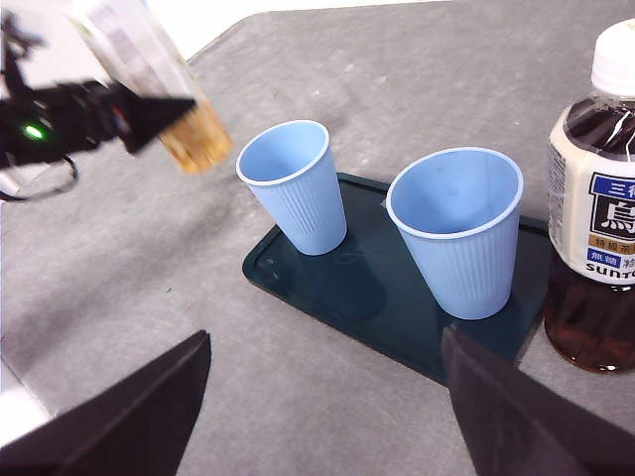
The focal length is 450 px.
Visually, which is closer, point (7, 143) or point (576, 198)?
point (576, 198)

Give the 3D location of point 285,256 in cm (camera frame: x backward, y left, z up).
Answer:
(-42.5, 3.8, -1.9)

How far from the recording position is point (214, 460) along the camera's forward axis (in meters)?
0.32

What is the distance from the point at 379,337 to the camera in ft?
1.10

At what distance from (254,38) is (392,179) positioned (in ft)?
1.70

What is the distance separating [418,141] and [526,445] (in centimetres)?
43.0

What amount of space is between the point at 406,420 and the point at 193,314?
22.0 cm

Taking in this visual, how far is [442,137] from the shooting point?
1.551ft

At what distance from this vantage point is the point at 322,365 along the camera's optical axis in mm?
341

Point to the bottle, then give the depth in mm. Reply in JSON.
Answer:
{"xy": [193, 134], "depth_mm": 403}

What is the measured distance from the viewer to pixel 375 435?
0.967 ft

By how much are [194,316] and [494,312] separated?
0.26 meters

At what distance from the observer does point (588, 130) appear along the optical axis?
184mm

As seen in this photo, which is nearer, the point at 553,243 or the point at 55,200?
the point at 553,243

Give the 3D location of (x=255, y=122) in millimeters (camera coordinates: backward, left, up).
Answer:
(-621, 97, 159)

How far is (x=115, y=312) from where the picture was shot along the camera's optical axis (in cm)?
45.4

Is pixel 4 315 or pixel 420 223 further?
pixel 4 315

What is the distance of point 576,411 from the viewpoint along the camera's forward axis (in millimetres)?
80
